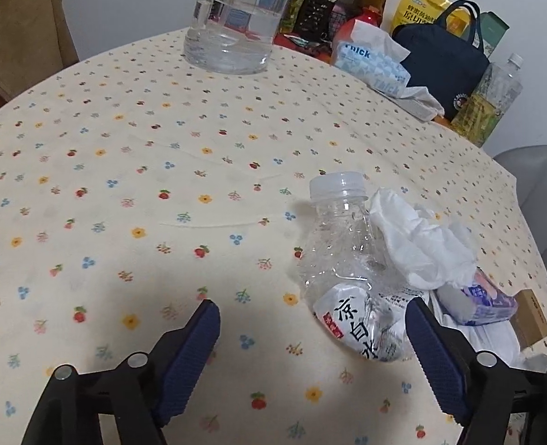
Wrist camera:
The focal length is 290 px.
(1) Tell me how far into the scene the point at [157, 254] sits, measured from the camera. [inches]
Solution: The point at [157, 254] sits about 5.5 in away.
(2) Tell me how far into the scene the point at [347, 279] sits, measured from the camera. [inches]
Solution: The point at [347, 279] sits about 5.0 in away.
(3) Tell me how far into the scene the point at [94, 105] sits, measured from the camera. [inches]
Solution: The point at [94, 105] sits about 8.1 in away.
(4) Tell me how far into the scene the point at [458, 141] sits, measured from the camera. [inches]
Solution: The point at [458, 141] sits about 16.4 in away.
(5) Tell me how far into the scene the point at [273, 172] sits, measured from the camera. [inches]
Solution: The point at [273, 172] sits about 8.2 in away.
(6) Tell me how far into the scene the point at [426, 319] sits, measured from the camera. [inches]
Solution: The point at [426, 319] sits about 3.5 in away.
